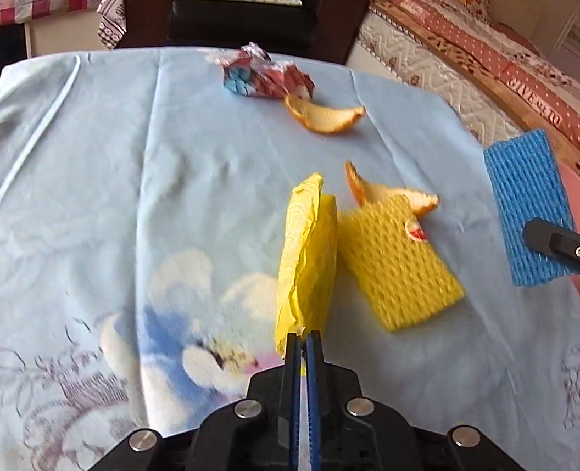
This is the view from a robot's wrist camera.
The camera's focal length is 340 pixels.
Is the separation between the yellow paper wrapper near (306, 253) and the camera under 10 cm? nope
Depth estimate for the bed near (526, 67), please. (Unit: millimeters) The camera is 704 mm from the bed near (526, 67).
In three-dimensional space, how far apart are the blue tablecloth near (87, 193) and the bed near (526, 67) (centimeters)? Just about 105.6 cm.
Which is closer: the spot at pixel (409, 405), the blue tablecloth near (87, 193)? The spot at pixel (409, 405) is the nearer one.
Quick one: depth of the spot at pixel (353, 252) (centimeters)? It's roughly 18.6 cm from the lens.
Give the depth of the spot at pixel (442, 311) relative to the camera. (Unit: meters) It's about 0.188 m away.
